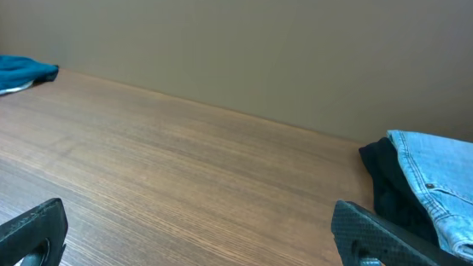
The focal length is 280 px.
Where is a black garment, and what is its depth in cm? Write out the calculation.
Location: (397, 205)
Endpoints: (375, 209), (411, 191)
Size in the image = sqrt((411 - 375)^2 + (209 - 191)^2) = 40 px
Physical size ≈ 5.3 cm
Depth = focal length * physical size / size in the image = 280 * 5.3 / 40 = 37.1 cm
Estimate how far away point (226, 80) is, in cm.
63.7
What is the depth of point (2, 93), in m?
0.622
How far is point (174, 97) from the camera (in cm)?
70.4
